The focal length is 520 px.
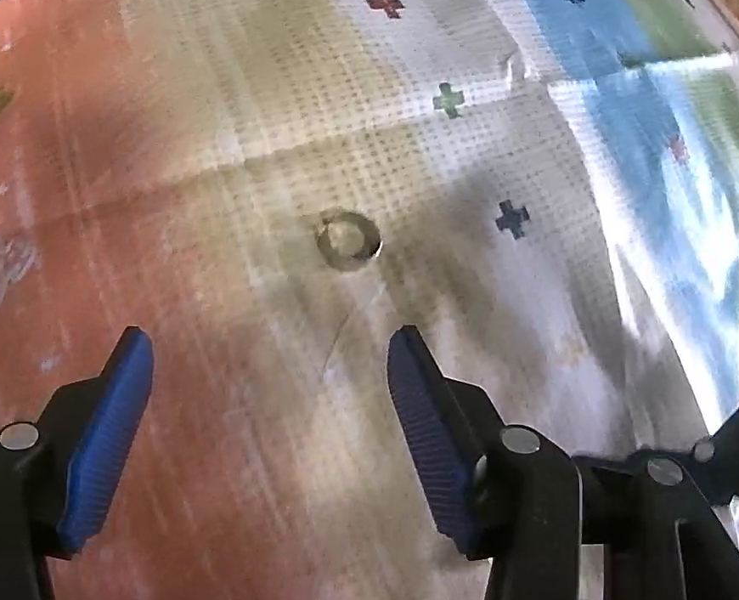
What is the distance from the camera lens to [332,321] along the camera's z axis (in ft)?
0.556

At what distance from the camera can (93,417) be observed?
80mm

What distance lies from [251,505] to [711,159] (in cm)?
31.2

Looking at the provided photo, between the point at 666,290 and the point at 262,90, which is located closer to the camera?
the point at 262,90

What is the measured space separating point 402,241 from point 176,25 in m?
0.128

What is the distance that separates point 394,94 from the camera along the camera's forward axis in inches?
7.85

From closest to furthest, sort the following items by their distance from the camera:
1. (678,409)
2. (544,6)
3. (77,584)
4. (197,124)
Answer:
(77,584) → (197,124) → (678,409) → (544,6)

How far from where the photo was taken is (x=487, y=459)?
8.2 centimetres

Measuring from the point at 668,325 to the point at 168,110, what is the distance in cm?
23.2

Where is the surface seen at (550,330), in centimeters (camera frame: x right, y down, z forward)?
(7.0, 1.3, 19.3)

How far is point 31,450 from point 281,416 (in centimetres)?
9.3

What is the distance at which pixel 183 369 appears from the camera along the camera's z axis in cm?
15.2

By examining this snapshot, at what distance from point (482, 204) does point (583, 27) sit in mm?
155

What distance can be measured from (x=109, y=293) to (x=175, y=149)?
57 mm

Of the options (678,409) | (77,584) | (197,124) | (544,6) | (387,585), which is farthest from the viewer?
(544,6)

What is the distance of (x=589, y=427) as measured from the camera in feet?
0.618

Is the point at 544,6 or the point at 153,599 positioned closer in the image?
the point at 153,599

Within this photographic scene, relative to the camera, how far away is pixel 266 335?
16.2 centimetres

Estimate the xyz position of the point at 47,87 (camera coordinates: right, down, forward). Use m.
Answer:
(-0.121, -0.079, 0.159)

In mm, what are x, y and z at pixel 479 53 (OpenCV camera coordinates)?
(55, -110, 220)

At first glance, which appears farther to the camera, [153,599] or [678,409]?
[678,409]

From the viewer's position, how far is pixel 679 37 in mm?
305

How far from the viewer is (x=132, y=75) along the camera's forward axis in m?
0.171
